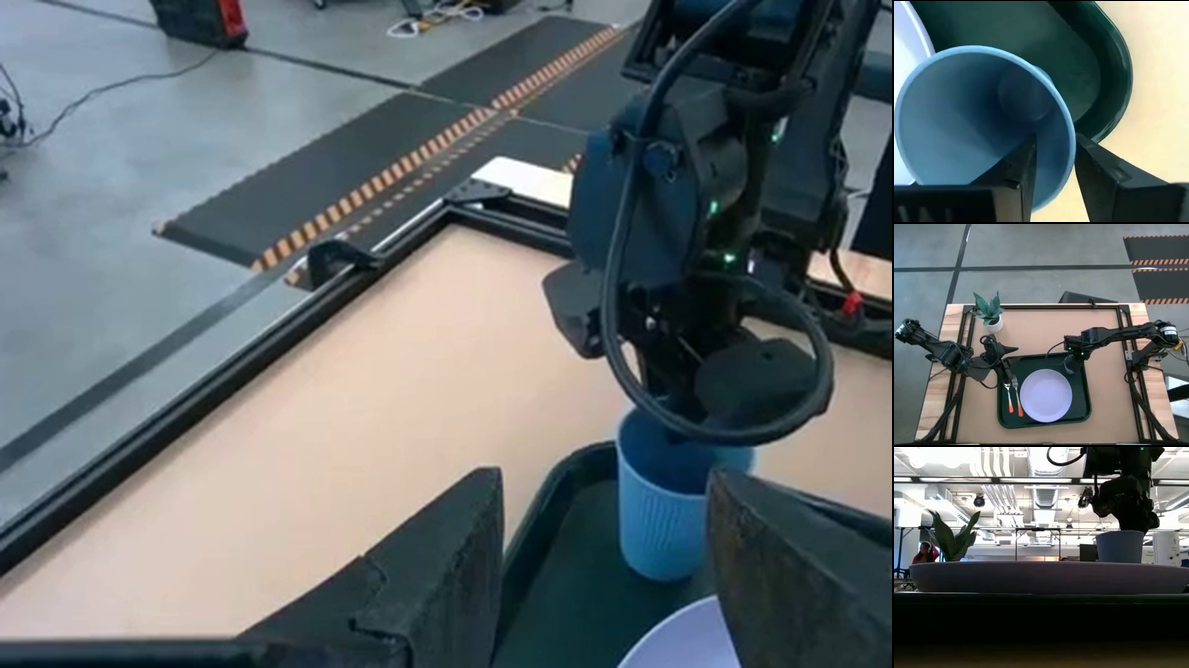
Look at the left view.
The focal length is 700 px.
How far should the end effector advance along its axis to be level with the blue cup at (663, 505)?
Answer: About 28.6 cm
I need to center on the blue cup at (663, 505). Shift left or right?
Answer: Right
